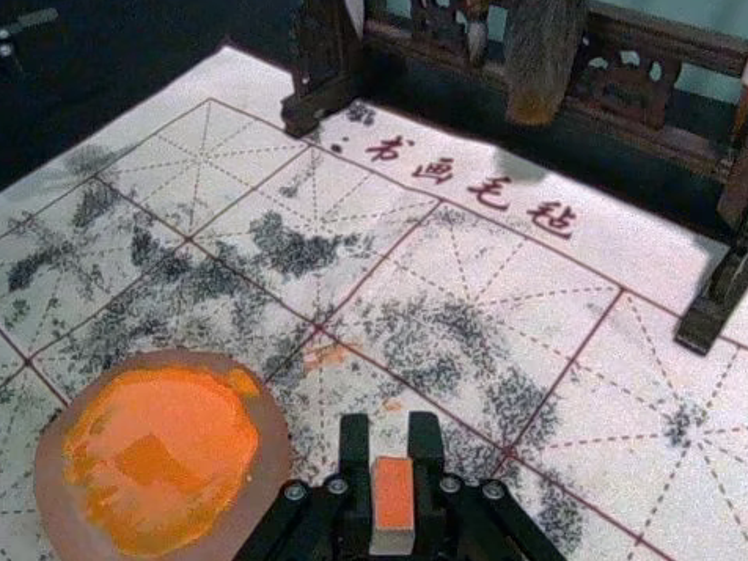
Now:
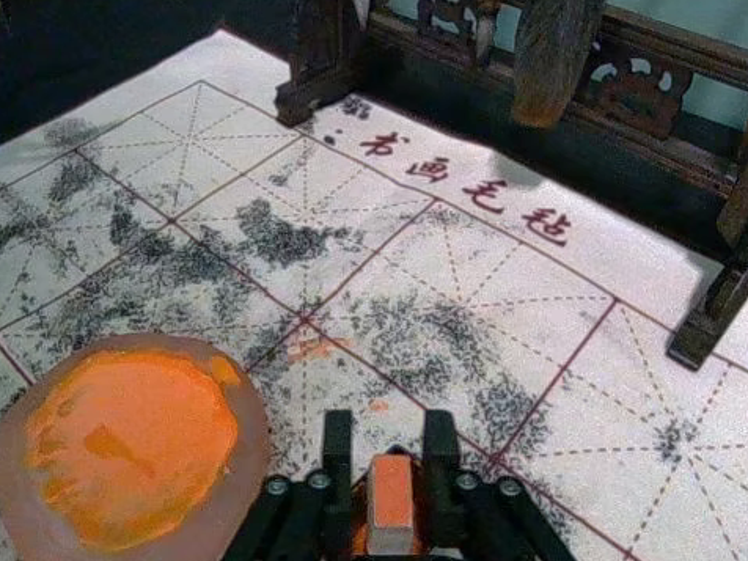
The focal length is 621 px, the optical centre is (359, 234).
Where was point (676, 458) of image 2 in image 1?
[686, 443]
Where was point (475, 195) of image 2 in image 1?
[480, 193]
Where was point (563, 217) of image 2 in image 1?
[568, 210]
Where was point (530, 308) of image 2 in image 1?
[537, 303]
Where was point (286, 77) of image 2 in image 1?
[290, 90]
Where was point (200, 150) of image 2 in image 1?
[212, 167]
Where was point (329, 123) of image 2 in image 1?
[335, 131]
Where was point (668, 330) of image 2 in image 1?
[675, 316]
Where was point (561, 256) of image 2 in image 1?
[567, 249]
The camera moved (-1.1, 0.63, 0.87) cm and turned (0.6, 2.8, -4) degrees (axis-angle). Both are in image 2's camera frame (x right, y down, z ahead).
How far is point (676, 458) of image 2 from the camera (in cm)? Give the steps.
In image 1: (686, 443)
Lens distortion: small
Without the rotation = (686, 443) rotated by (-0.6, -2.8, 4) degrees = (634, 466)
Shift in x = 634 - 676 = -42 px
Pixels from centre = 634 - 359 = 275 px
Depth = (focal length * move right - pixels from centre * move ahead) / shift = (621 * (-1.1) - 275 * 0.87) / (-42) = (-683.1 - 239.25) / (-42) = -922.35 / (-42) = 22.0 cm
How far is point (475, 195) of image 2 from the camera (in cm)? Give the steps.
In image 1: (480, 193)
Lens distortion: small
Without the rotation = (480, 193) rotated by (-0.6, -2.8, 4) degrees = (451, 207)
Shift in x = 451 - 475 = -24 px
Pixels from centre = 451 - 359 = 92 px
Depth = (focal length * move right - pixels from centre * move ahead) / shift = (621 * (-1.1) - 92 * 0.87) / (-24) = (-683.1 - 80.04) / (-24) = -763.14 / (-24) = 31.8 cm
